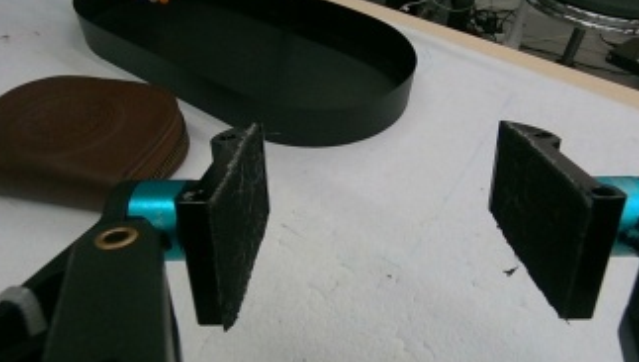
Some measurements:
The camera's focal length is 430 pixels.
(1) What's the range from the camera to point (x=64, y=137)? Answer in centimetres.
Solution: I'd say 23.2 cm.
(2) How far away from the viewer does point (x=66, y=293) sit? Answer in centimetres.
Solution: It's about 6.3 cm away.
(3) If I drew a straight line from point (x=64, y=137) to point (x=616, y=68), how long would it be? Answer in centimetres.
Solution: ~208.6 cm
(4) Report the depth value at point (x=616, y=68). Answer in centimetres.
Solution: Somewhere near 172.4 cm.
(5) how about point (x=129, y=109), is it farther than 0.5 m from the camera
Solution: no
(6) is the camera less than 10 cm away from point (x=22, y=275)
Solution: no
